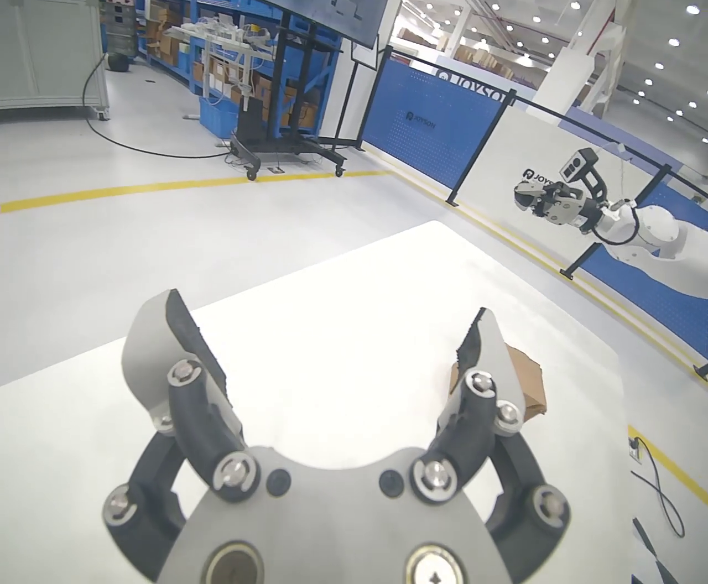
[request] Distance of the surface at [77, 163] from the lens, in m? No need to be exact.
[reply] 1.5
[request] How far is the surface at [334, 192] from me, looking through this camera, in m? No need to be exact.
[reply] 2.3
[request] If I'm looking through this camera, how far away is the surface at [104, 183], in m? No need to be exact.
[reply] 1.5
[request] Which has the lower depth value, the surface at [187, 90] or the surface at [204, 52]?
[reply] surface at [204, 52]
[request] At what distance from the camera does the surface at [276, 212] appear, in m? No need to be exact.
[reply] 1.8
